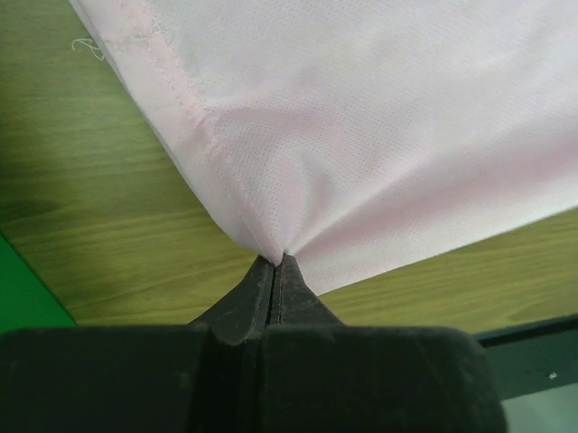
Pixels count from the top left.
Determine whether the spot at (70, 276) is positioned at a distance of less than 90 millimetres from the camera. no
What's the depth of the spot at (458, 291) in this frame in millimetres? approximately 252 millimetres
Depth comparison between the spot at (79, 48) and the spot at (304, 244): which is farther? the spot at (304, 244)
